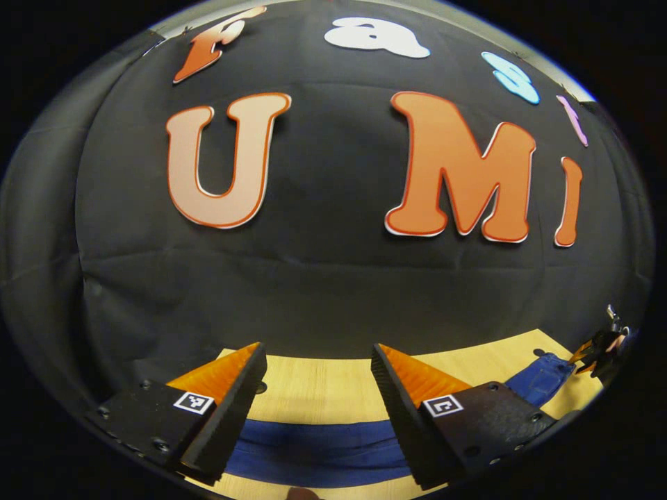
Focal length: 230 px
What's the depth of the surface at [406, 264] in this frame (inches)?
16.1 inches
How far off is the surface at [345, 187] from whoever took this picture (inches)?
14.0 inches
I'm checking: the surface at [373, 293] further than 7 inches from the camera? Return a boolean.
true
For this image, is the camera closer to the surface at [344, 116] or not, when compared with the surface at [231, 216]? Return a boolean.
true
